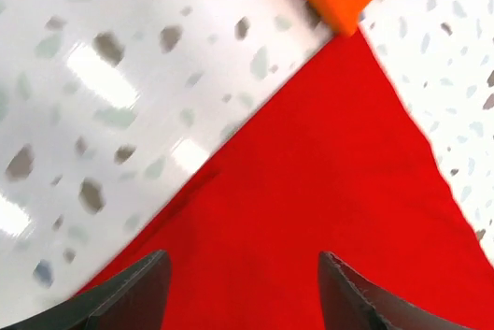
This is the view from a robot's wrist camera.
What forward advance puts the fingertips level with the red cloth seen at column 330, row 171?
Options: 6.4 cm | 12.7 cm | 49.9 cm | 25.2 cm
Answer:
12.7 cm
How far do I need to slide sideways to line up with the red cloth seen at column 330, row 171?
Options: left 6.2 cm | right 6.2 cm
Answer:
right 6.2 cm
